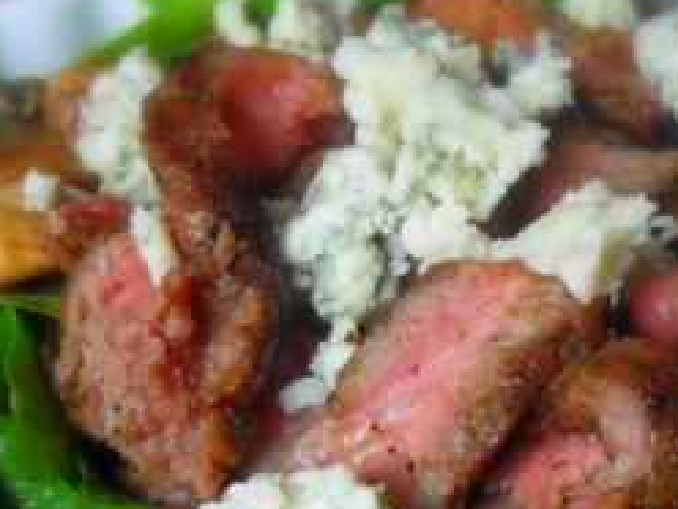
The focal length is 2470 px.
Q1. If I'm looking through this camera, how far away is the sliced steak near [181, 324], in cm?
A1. 32.7cm.

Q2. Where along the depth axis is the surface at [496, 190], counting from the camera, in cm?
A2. 33.5cm.

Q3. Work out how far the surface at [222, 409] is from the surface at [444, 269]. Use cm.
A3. 3.5cm.

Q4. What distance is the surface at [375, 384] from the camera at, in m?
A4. 0.327m.

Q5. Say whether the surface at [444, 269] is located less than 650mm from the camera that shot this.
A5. Yes.

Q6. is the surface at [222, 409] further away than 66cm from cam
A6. No.

